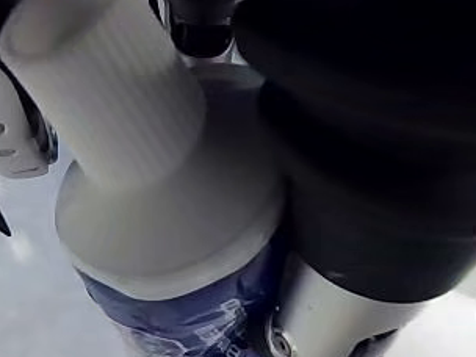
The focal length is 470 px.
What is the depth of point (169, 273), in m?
0.083
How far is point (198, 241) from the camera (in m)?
0.081
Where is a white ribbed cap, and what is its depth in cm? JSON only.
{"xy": [83, 43], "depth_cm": 6.8}
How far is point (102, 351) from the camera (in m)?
0.607
